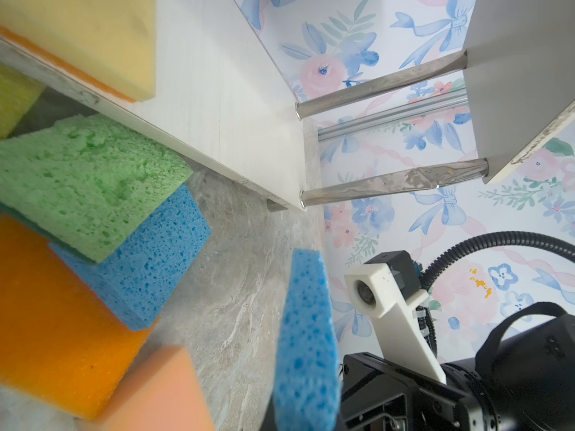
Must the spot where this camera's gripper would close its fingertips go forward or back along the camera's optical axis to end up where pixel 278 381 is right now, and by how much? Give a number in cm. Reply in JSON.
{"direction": "back", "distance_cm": 2.3}

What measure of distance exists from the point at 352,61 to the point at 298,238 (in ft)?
1.417

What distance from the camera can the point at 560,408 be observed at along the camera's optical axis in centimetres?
13.7

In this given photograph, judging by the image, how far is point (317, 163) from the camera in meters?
0.766

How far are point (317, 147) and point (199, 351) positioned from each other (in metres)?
0.659

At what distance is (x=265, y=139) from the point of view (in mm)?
319

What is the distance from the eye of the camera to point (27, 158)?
135mm

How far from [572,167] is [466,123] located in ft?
0.872

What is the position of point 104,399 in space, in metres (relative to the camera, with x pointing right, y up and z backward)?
(-0.121, -0.114, -0.164)

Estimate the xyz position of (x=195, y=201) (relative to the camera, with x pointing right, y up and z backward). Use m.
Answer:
(-0.097, 0.013, -0.264)

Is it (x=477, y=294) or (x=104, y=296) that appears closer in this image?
(x=104, y=296)

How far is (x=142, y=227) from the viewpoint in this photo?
19.4 cm

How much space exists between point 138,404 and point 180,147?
179 millimetres

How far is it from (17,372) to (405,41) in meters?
0.741

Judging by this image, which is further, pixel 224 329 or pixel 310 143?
pixel 310 143

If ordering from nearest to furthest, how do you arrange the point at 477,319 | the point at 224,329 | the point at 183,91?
the point at 183,91
the point at 224,329
the point at 477,319

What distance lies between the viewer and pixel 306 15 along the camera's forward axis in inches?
19.21

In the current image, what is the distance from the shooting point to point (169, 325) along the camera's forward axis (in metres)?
0.237

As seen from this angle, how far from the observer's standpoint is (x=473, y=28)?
308mm

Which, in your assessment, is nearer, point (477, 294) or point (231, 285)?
point (231, 285)

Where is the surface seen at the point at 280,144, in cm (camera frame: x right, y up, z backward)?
(-0.9, 9.9, -36.6)

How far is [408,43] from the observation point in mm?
555

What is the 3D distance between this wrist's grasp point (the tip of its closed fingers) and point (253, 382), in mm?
301

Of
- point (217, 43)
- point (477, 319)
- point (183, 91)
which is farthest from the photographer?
point (477, 319)

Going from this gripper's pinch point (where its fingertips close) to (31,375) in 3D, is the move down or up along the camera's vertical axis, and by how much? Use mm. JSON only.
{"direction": "down", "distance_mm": 28}

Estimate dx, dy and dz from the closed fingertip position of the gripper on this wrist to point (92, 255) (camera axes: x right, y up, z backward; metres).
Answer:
(-0.114, 0.032, -0.049)

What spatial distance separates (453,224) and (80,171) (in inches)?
31.35
